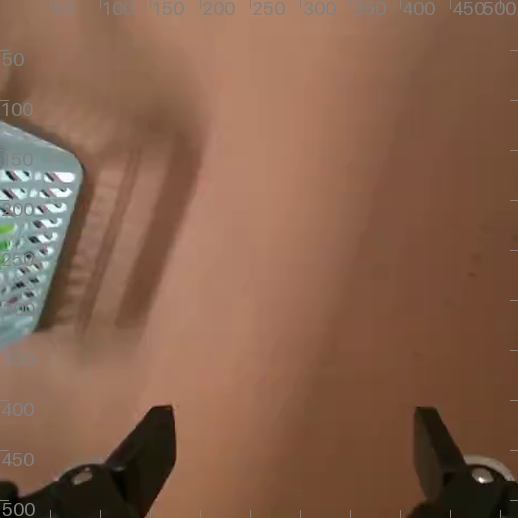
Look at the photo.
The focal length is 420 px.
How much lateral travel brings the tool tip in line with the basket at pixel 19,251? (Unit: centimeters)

32.1 left

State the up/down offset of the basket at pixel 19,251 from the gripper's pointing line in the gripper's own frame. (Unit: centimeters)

3.3 up

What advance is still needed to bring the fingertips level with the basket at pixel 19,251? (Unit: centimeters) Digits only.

30.6

